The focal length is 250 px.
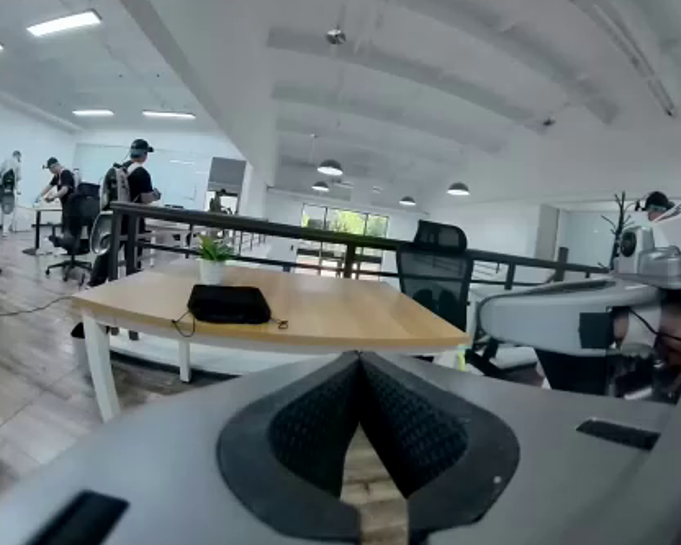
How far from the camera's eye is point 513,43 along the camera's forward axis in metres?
1.786

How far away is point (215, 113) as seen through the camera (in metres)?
2.321

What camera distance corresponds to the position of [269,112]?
14.007 ft

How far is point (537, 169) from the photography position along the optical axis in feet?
13.897

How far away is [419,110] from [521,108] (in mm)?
1871

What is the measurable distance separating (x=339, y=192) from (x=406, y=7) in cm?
499.7

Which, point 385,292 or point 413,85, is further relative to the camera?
point 413,85

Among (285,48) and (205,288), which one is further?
(285,48)

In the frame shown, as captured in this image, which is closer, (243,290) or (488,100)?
(243,290)

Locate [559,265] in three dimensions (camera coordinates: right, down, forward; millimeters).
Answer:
(2055, 8, 1863)

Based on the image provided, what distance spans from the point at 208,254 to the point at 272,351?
0.509m

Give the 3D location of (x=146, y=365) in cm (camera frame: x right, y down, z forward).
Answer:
(-130.8, 67.1, 143.5)

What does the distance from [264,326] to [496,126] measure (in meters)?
5.425

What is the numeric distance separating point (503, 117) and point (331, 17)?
11.349 ft

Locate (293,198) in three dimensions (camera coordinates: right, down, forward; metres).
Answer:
(-1.318, -2.032, 6.611)

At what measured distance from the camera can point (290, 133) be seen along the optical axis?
5.195 m

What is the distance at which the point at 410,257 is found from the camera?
1339 millimetres

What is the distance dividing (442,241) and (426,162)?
550.5 centimetres

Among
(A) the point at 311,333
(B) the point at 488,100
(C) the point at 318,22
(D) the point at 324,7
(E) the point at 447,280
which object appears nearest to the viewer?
(A) the point at 311,333

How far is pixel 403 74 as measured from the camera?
3031mm

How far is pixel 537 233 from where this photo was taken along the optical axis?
4.500 meters

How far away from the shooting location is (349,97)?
388.7 cm

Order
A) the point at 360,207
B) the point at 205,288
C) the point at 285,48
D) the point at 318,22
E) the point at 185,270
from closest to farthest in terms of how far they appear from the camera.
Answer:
the point at 205,288
the point at 185,270
the point at 318,22
the point at 285,48
the point at 360,207
